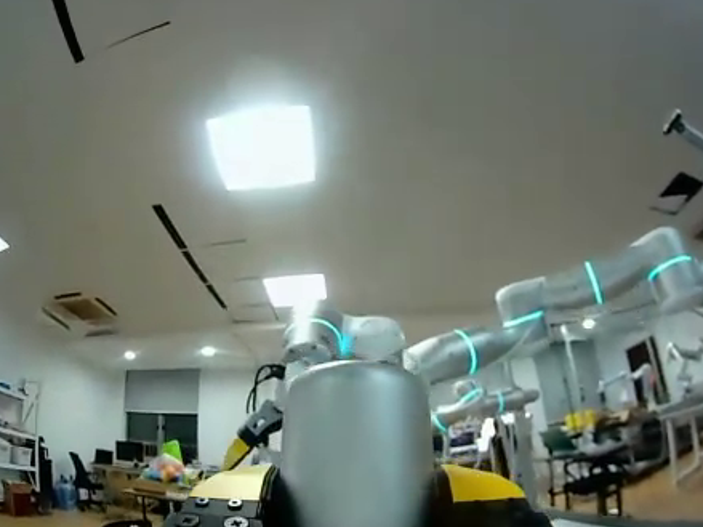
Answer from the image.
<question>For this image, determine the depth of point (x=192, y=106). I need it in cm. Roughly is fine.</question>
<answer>162 cm</answer>
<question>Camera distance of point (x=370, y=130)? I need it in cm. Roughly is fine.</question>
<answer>195 cm</answer>
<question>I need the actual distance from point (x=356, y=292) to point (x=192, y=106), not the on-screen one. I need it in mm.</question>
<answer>2467 mm</answer>
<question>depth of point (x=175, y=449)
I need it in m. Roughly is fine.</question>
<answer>1.73 m</answer>
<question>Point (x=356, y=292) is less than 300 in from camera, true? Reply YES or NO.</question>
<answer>YES</answer>
